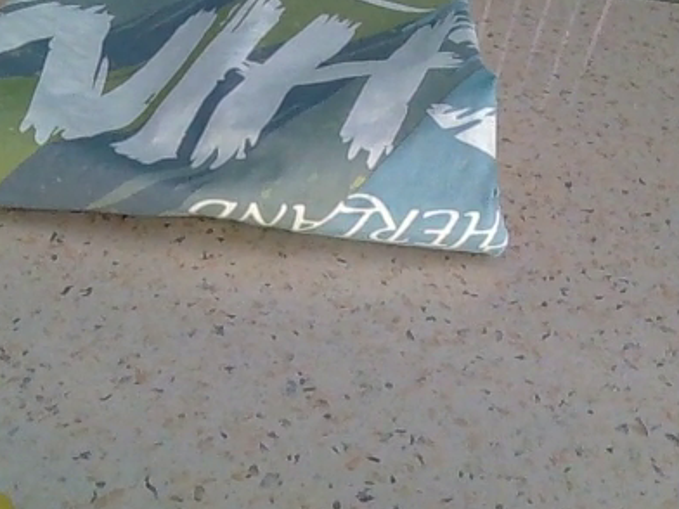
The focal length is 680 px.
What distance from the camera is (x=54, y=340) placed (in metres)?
0.20

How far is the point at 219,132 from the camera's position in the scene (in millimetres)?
233

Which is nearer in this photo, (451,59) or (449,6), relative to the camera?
(451,59)

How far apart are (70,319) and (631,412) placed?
0.569 ft

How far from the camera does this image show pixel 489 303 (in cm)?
22.7

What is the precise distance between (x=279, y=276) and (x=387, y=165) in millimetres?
51

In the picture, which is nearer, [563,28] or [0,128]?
[0,128]

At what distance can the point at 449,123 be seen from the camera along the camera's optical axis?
22.8 cm

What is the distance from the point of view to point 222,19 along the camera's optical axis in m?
0.28

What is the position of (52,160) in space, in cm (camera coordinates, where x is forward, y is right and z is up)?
(22.2, -9.4, 3.1)

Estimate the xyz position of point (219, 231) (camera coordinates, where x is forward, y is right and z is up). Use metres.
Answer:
(0.241, -0.043, 0.008)

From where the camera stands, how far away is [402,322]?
0.713 feet

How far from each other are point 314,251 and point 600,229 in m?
0.11

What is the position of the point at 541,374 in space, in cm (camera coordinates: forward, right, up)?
(20.7, 6.2, -3.7)

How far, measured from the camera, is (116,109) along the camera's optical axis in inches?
9.78

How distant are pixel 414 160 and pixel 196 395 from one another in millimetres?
102

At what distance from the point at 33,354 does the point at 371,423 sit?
102mm

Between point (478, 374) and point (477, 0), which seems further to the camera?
point (477, 0)

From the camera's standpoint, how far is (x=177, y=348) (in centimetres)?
20.3

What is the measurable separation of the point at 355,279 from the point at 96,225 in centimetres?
9.4

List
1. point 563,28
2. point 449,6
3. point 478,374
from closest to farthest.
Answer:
point 478,374 → point 449,6 → point 563,28

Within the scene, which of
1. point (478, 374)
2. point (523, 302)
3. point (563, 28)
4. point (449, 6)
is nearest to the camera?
point (478, 374)

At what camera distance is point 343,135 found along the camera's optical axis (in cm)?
22.7
